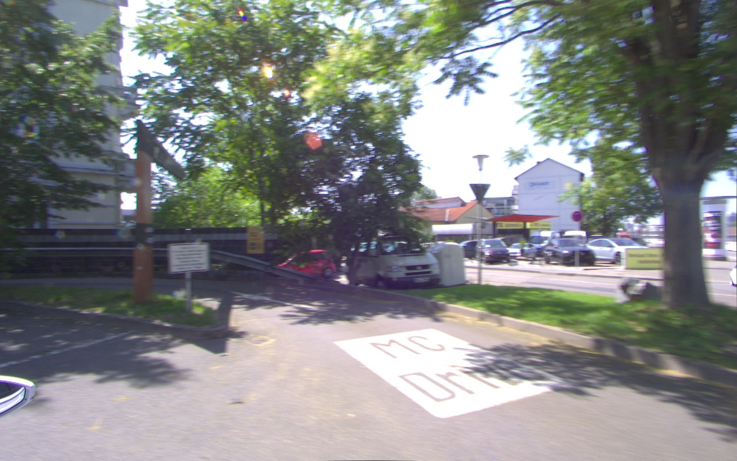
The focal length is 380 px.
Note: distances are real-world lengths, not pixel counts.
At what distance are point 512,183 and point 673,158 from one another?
69059 mm

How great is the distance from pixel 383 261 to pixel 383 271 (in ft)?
0.92

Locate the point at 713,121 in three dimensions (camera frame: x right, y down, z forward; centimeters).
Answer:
(455, -147, 498)

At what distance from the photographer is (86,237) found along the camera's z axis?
12.3 meters

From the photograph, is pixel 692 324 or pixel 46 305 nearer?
pixel 692 324

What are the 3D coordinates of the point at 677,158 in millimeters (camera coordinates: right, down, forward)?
(4451, -1098, 5435)

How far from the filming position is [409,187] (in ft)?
40.6

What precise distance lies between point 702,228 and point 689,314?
1.21m

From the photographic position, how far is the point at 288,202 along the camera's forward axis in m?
11.9

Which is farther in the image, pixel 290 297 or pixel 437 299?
pixel 290 297

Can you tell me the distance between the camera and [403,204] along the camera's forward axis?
1010cm

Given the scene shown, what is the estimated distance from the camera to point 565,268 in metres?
22.0

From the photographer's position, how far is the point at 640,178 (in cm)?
1009

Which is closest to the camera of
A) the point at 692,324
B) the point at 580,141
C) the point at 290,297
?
the point at 692,324

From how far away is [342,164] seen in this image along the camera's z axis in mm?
9892

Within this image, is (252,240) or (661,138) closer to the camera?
(661,138)

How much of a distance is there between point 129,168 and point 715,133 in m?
21.3

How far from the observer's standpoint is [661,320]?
535 cm

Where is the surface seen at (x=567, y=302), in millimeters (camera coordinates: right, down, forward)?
(3835, 1213, 7271)

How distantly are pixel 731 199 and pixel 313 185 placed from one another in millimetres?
31029

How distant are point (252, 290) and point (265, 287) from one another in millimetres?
603

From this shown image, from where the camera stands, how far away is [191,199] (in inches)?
648

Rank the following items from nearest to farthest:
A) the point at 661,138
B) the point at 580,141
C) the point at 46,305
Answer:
the point at 661,138 < the point at 46,305 < the point at 580,141
